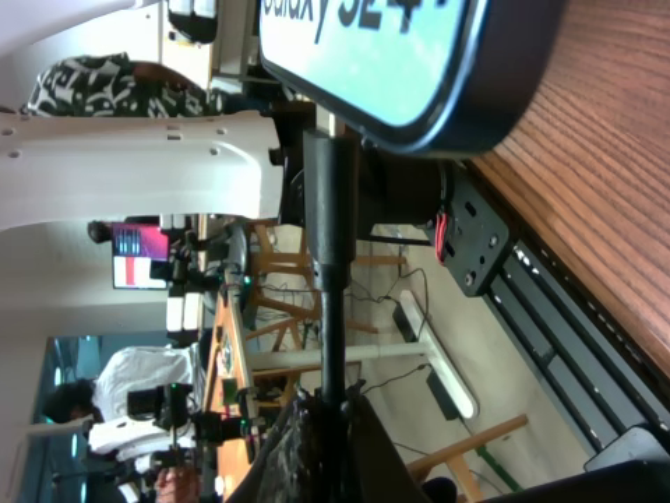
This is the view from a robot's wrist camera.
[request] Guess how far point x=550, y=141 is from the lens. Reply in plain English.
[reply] The z-distance from the camera to point x=550, y=141 is 30.3 cm.
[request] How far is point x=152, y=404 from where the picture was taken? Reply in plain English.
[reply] The distance from the camera to point x=152, y=404 is 104.2 cm.
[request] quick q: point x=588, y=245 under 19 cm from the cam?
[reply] no
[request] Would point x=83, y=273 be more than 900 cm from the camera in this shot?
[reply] no
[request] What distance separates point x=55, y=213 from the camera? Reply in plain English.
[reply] From the viewpoint of this photo, point x=55, y=213 is 27.5 cm away.
